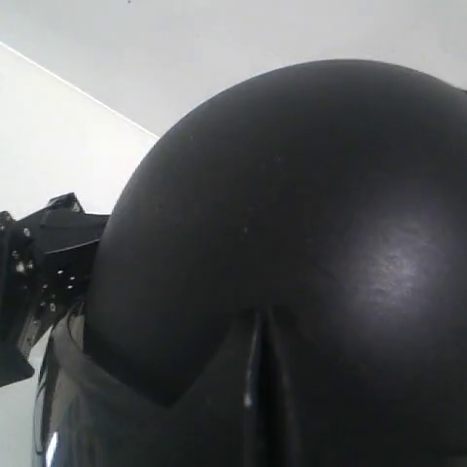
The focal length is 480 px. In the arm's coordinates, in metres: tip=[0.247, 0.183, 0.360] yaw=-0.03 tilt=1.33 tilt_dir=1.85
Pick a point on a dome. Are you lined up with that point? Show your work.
Dome: at (343, 195)
Spot straight below the gripper: (261, 340)
Offset right in the picture ≈ 0.037 m
Offset up in the picture ≈ 0.018 m
Picture right, in the arm's axes = (cos(yaw), sin(yaw)) = (cos(-0.03), sin(-0.03)) = (1.000, -0.030)
Picture up, in the arm's axes = (-sin(yaw), cos(yaw)) = (0.030, 1.000)
Move = offset right × picture right + offset up × picture up = 0.037 × (1.000, -0.030) + 0.018 × (0.030, 1.000) = (0.038, 0.017) m
Goal = tip + move = (0.247, 0.183) + (0.038, 0.017) = (0.285, 0.200) m
Distance to move = √(0.038² + 0.017²) = 0.042 m
Lined up (within 0.02 m)? 0.042 ≥ 0.02, so no
